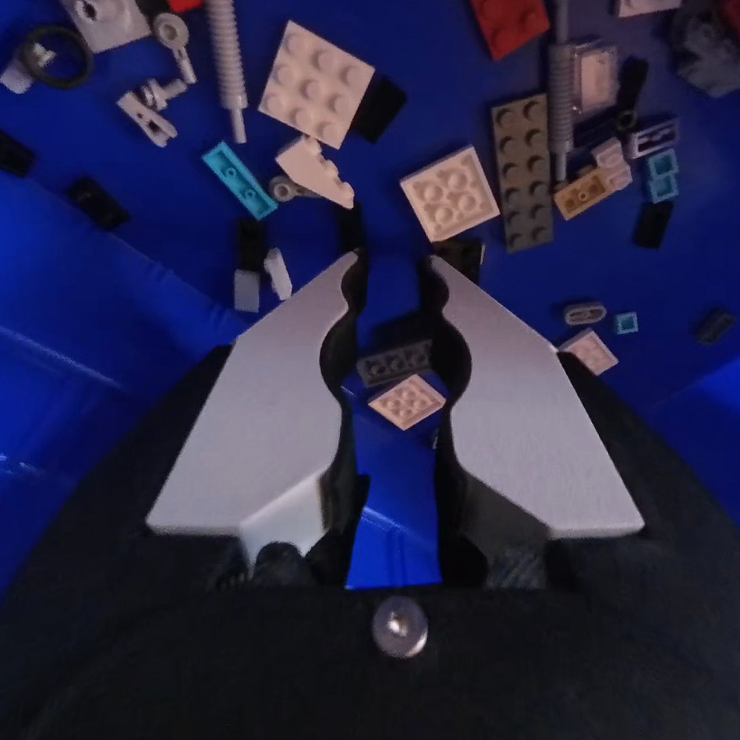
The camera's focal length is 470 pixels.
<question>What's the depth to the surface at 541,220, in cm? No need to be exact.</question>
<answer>14 cm.</answer>
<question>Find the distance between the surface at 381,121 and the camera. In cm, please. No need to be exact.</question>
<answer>12 cm.</answer>
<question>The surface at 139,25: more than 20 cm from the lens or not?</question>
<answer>No.</answer>
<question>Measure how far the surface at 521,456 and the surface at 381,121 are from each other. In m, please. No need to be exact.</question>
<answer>0.10 m.</answer>
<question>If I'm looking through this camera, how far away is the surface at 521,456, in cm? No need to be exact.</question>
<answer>8 cm.</answer>
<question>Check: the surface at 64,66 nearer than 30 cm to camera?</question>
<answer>Yes.</answer>
